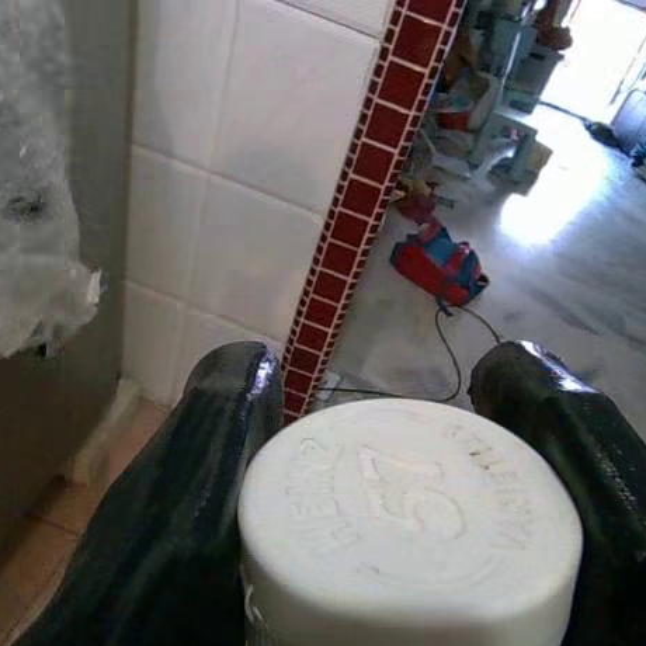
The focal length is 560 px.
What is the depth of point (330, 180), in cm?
73.2
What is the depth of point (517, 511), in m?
0.063
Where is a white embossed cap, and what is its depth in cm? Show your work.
Position in the image: (410, 534)
Endpoints: (242, 537), (580, 537)
Size in pixels = 580 - 242 = 338 px
Actual size ≈ 3.7 cm
Distance from the camera = focal length * actual size / size in pixels = 560 * 3.7 / 338 = 6.1 cm
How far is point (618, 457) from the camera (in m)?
0.065
